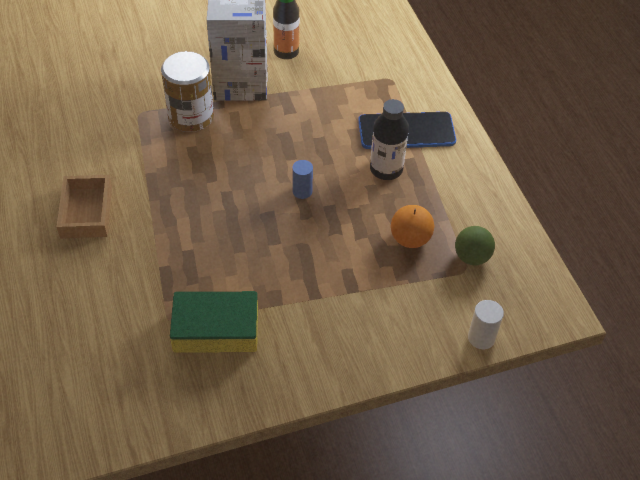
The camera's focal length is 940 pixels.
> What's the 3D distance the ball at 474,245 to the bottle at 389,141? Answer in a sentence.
In the real scene, the ball at 474,245 and the bottle at 389,141 are separated by 0.20 m, point to point.
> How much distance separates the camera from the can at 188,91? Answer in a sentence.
The distance between the camera and the can at 188,91 comes out to 1.43 m.
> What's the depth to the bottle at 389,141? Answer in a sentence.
The photo places the bottle at 389,141 at a depth of 1.38 m.
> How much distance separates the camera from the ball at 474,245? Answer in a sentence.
The distance between the camera and the ball at 474,245 comes out to 1.31 m.
